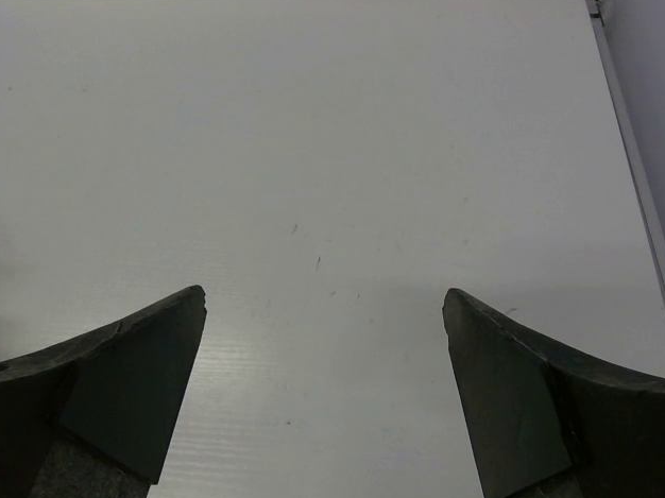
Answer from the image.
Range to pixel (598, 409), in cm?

5.9

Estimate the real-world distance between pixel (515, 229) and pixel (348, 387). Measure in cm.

18.4

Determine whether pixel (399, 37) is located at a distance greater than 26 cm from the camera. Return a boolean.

true

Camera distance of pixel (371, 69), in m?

0.415

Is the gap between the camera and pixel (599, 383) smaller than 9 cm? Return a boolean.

true

